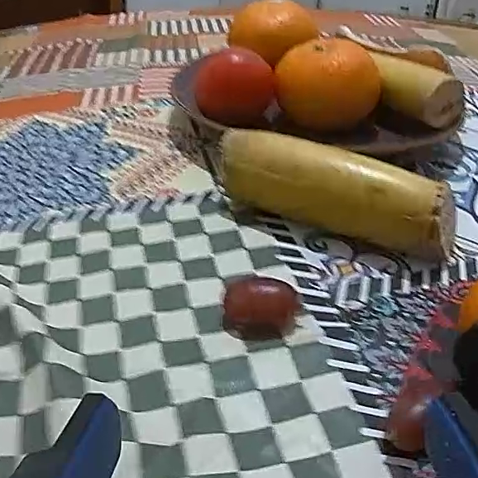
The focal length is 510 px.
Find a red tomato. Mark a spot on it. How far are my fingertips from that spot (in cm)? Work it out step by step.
Where the fingertips would meet: at (274, 401), depth ≈ 13.1 cm
Red tomato: at (234, 80), depth ≈ 26.9 cm
Forward = object depth - fingertip depth = 26.9 - 13.1 = 13.8 cm
Right of the fingertips ≈ -2.3 cm
Down from the fingertips ≈ -13.9 cm
Distance = sqrt(forward^2 + right^2 + down^2) = sqrt(13.8^2 + (-2.3)^2 + (-13.9)^2) = 19.7 cm
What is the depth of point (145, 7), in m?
1.918
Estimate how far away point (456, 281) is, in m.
0.215
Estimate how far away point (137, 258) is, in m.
0.218
